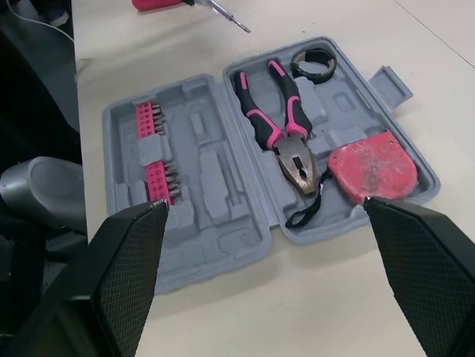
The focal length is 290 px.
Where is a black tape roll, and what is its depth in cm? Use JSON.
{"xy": [320, 56], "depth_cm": 30.0}
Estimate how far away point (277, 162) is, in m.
0.242
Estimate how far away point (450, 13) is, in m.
0.325
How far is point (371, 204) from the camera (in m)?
0.095
